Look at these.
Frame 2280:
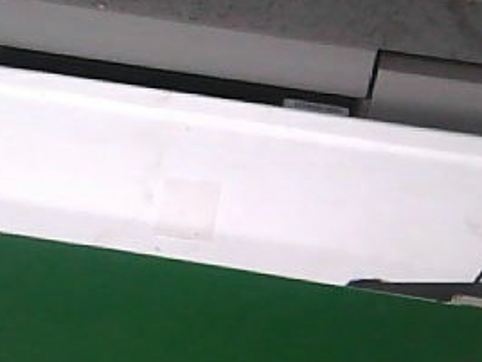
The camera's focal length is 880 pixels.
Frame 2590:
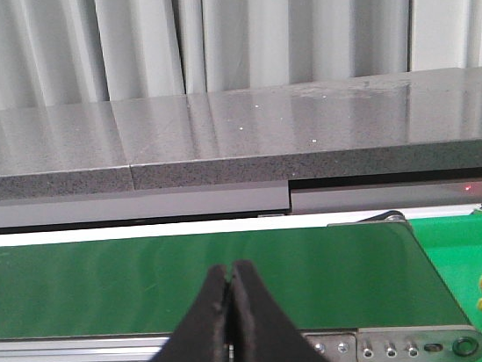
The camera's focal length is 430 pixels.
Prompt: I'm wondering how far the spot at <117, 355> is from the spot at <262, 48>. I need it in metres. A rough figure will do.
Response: 1.00 m

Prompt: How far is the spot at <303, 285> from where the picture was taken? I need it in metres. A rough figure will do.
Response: 0.34 m

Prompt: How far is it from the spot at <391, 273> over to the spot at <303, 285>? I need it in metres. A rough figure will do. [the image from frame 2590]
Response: 0.07 m

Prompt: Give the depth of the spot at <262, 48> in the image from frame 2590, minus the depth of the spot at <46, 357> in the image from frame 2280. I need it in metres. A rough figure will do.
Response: 0.86 m

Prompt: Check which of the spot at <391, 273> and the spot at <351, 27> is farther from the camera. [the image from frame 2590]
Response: The spot at <351, 27>

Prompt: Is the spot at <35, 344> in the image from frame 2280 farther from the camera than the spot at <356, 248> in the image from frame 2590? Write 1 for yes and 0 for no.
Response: 0

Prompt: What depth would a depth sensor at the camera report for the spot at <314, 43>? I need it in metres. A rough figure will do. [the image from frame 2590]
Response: 1.18 m

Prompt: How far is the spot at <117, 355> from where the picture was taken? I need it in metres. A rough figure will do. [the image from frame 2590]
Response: 0.31 m

